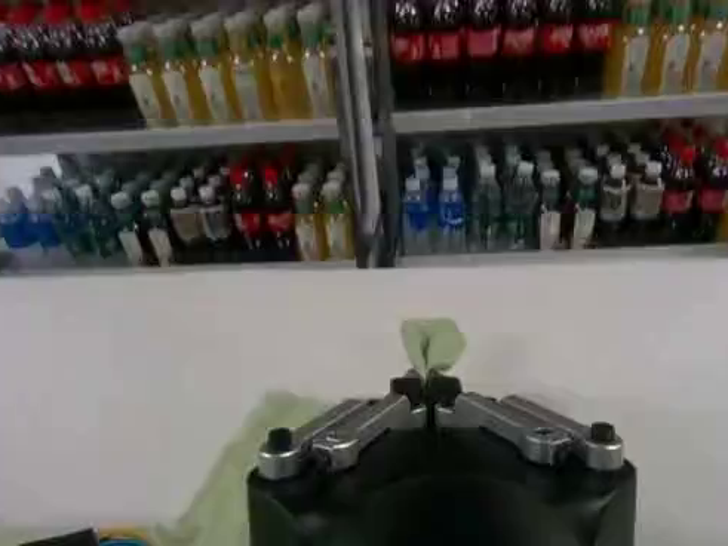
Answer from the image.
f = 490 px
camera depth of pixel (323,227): 116.8 centimeters.
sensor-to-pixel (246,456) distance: 24.2 centimeters.
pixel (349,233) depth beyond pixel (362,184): 17.2 centimeters.
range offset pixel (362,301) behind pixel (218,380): 4.9 centimeters.
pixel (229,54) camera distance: 103.0 centimeters.
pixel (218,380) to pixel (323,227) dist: 89.2 centimeters.
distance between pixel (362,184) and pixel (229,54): 38.2 centimeters.
